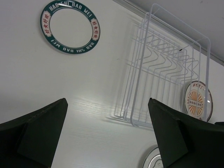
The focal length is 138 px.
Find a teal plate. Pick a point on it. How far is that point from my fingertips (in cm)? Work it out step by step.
Where the fingertips would meet: pixel (107, 101), depth ≈ 14.9 cm
Teal plate: pixel (70, 27), depth ≈ 43.3 cm
Ahead = object depth − fingertip depth = 43.3 − 14.9 = 28.4 cm
Right of the fingertips ≈ -12.9 cm
Down from the fingertips ≈ -19.7 cm
Straight-line distance = √(ahead² + right² + down²) = √(28.4² + (-12.9)² + (-19.7)²) = 36.9 cm
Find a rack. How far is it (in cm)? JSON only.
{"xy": [164, 59], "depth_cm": 59.5}
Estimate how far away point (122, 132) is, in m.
0.47
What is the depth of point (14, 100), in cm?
34.9
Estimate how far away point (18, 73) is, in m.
0.36
